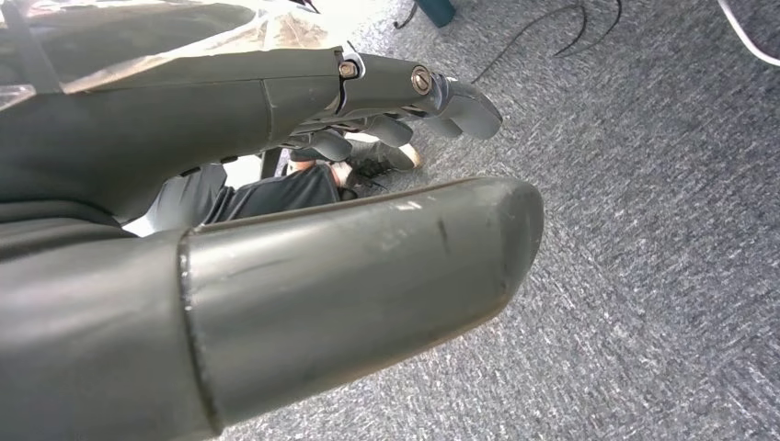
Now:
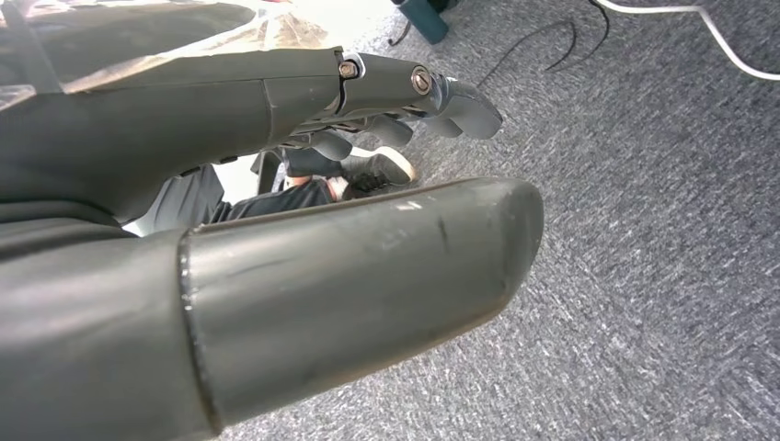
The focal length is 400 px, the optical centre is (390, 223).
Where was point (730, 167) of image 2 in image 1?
[741, 157]
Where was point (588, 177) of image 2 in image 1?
[594, 165]
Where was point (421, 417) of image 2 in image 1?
[422, 401]
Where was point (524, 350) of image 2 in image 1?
[526, 337]
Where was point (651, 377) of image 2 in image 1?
[652, 366]
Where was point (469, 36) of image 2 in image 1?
[476, 19]
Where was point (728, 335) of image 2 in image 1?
[731, 326]
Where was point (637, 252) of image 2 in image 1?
[642, 241]
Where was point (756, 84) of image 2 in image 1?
[771, 72]
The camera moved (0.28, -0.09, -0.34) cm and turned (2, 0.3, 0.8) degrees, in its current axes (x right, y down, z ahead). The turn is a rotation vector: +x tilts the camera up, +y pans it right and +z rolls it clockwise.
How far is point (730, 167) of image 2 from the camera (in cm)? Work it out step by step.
Match in image 1: (741, 157)
Lens distortion: small
With the camera's turn undone = (741, 157) rotated by (-2, -0.3, -0.8) degrees = (735, 167)
Shift in x = 735 - 730 = 5 px, too small to triangulate
Estimated depth ≈ 58.0 cm
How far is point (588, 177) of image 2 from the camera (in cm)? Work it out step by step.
Match in image 1: (594, 165)
Lens distortion: small
With the camera's turn undone = (594, 165) rotated by (-2, -0.3, -0.8) degrees = (590, 177)
Shift in x = 590 - 588 = 2 px, too small to triangulate
Estimated depth ≈ 70.9 cm
